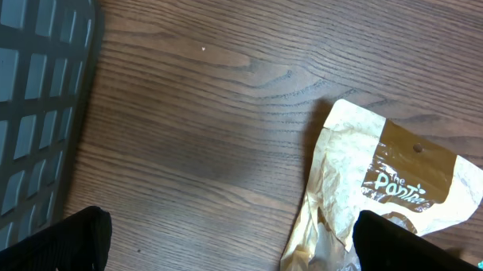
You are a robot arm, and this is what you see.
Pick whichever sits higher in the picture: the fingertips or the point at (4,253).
In the picture, the fingertips appear higher than the point at (4,253).
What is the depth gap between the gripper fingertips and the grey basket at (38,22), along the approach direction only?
About 0.078 metres along the axis.
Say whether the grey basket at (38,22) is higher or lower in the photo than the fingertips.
The grey basket at (38,22) is higher in the photo.
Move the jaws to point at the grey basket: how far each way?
Move 0.102 metres to the left and 0.064 metres up to align with the grey basket.
